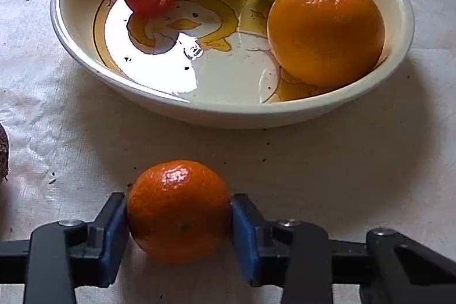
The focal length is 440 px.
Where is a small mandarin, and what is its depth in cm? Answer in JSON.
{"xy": [179, 210], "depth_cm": 12.4}
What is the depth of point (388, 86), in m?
0.22
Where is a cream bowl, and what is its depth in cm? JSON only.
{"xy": [399, 52], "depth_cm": 18.2}
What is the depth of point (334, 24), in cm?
18.1
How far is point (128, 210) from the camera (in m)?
0.13
